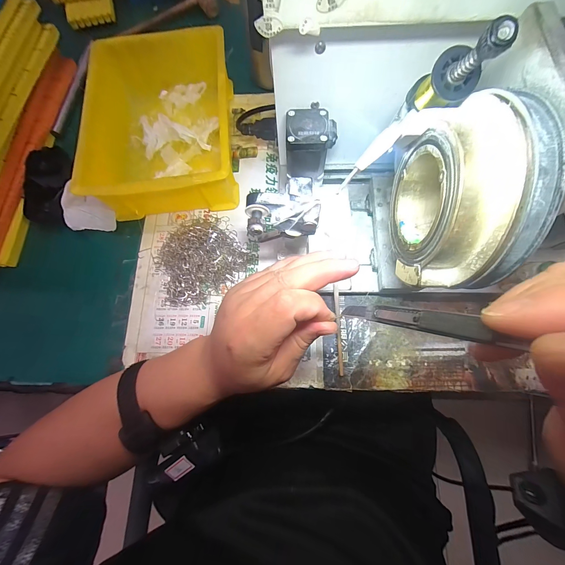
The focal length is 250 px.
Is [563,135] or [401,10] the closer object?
[563,135]

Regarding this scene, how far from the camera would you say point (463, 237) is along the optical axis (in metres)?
0.142

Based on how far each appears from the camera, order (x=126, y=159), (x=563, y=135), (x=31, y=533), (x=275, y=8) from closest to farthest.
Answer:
(x=563, y=135) < (x=275, y=8) < (x=31, y=533) < (x=126, y=159)

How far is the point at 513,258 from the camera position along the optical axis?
0.454 feet

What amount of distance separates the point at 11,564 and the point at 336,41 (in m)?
0.458

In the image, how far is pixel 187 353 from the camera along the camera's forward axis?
0.760 ft

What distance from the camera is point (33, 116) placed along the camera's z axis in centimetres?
35.8

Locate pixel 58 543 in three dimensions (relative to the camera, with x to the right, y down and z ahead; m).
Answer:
(-0.176, 0.205, 0.197)

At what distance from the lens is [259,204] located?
19.8 cm

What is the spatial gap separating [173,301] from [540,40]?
36.2cm

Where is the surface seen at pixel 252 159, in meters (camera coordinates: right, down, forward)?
(-0.044, -0.180, 0.367)

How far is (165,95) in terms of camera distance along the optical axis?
1.191 ft

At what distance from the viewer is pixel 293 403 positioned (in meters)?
0.421

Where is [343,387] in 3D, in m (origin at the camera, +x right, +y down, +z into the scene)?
(0.069, 0.117, 0.281)

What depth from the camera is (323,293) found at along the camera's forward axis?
0.946 ft

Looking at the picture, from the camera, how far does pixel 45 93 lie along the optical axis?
0.369 m

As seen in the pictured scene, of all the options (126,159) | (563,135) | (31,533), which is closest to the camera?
(563,135)

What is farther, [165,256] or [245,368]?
[165,256]

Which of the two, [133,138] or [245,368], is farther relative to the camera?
[133,138]

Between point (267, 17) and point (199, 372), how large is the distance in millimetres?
257

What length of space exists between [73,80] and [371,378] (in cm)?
62.9

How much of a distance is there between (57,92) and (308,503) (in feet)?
2.117

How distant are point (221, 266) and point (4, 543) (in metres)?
0.281
